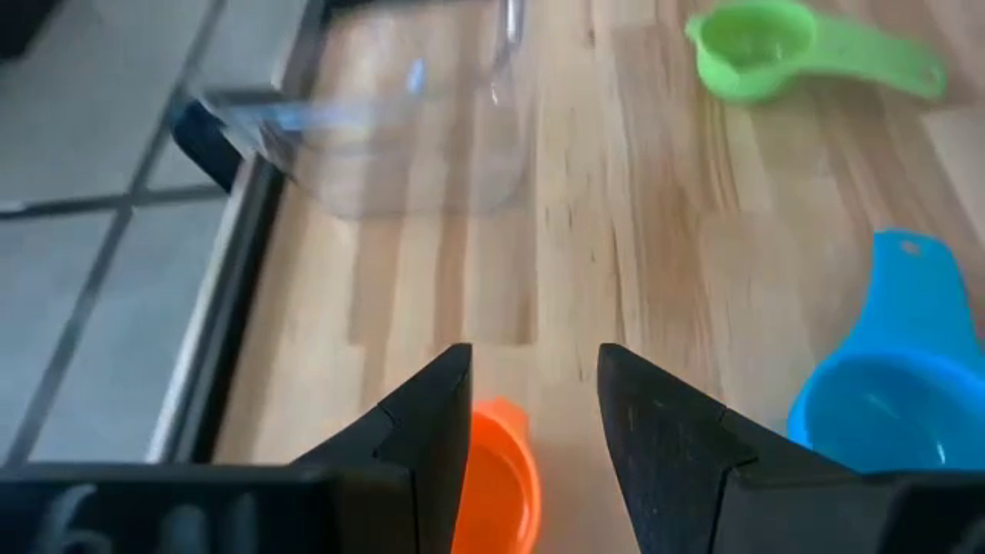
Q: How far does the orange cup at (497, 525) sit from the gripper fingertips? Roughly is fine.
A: ~15 centimetres
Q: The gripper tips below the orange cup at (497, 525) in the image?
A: no
